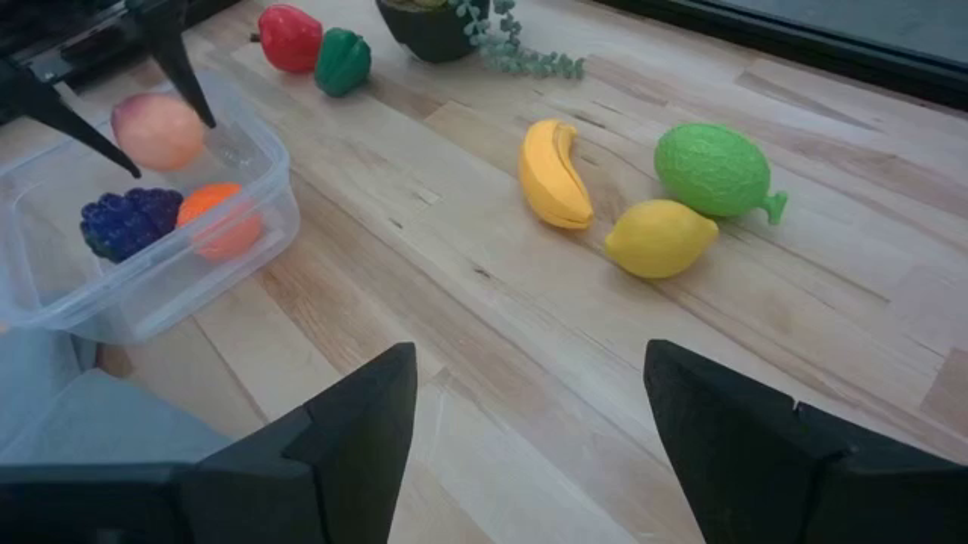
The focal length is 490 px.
How far is the lime-green fruit at [711, 163] from where the picture was taken (inches)?
10.9 inches
What gripper opening do I need for the banana at [555, 194] (inches)?
1.3 inches
Quick one: is the lemon at [660, 236] under 0.7 inches wide?
No
